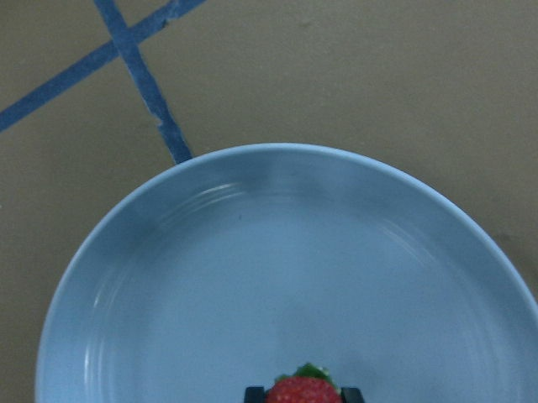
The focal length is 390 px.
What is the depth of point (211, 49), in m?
0.182
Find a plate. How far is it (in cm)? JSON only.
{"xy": [258, 260], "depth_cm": 17.0}
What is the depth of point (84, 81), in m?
0.193
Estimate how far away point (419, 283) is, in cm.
15.7
